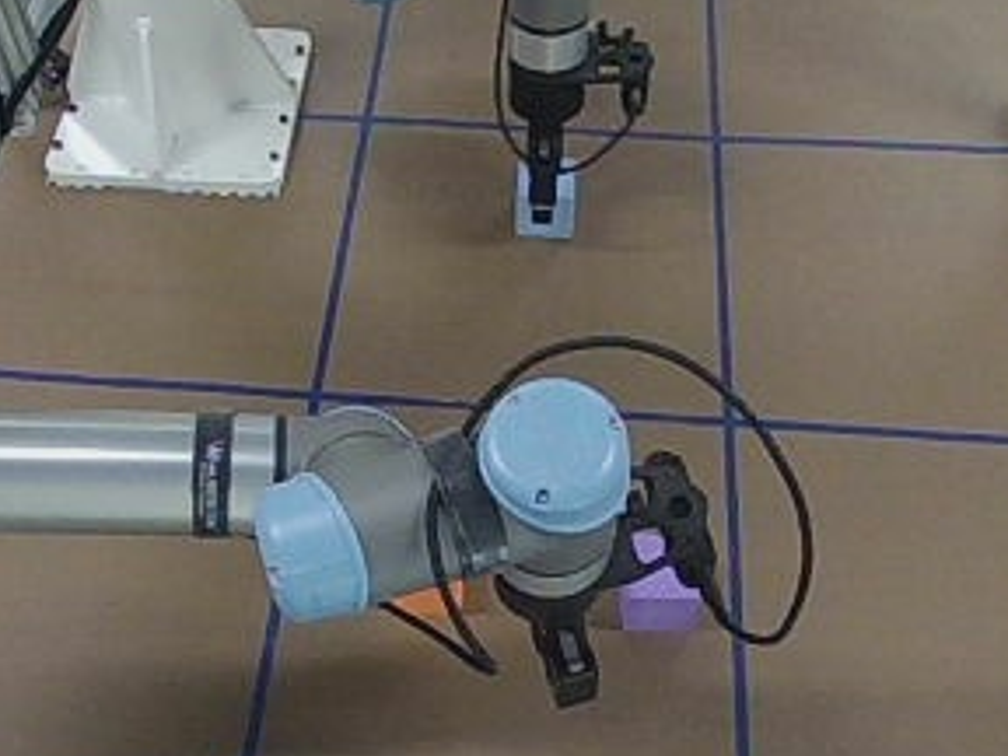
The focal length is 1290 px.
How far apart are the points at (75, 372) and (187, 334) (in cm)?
11.4
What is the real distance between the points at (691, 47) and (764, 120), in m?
0.154
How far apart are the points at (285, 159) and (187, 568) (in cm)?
51.2
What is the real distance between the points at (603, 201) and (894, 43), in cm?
45.8
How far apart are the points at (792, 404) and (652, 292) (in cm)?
18.8
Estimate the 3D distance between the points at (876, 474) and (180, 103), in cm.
82.0
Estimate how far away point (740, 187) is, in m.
1.412
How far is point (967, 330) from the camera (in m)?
1.303
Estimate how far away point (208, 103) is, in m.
1.422
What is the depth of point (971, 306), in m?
1.318
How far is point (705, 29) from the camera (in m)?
1.573
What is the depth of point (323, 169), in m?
1.433
